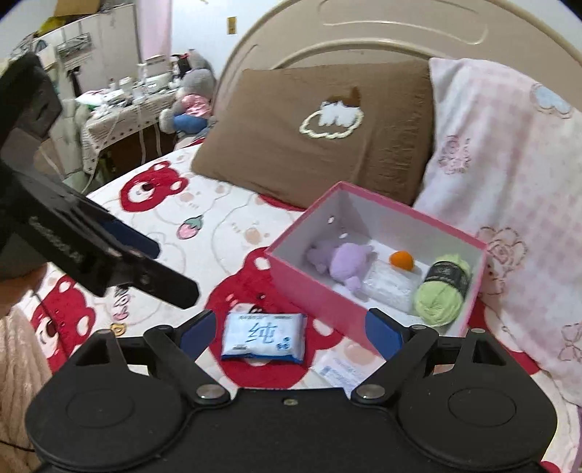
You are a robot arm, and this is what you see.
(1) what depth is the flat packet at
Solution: 34.3 centimetres
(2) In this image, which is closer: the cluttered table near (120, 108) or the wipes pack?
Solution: The wipes pack
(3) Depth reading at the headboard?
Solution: 43.4 centimetres
